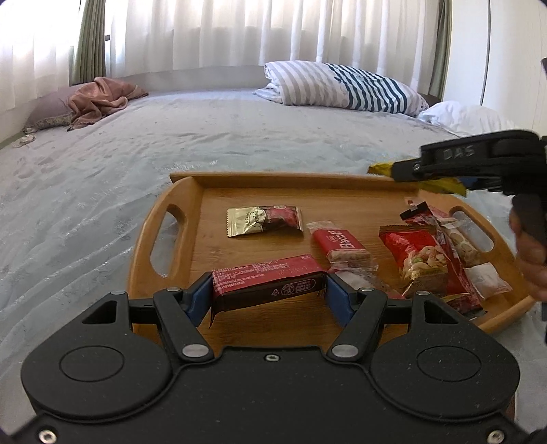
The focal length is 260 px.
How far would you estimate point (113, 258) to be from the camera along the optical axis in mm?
184

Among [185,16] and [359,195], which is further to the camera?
[185,16]

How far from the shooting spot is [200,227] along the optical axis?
0.237m

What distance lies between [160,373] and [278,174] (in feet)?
0.906

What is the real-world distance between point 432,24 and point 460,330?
7.031 feet

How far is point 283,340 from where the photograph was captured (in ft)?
0.484

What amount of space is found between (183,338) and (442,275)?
177mm

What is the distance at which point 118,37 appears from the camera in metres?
1.037

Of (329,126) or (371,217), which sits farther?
(329,126)

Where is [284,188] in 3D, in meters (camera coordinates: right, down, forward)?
(0.014, -0.033, 0.311)

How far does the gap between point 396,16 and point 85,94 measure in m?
1.872

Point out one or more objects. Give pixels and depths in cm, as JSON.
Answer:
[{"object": "dark red bar", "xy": [268, 285], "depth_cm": 13.5}]

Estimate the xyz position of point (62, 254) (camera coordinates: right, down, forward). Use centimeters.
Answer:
(-18.9, 3.5, 17.1)

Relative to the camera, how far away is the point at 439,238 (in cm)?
20.7

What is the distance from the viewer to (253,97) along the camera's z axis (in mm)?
1098

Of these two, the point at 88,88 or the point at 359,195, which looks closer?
the point at 359,195

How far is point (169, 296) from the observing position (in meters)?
0.092

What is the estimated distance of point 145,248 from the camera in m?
0.162
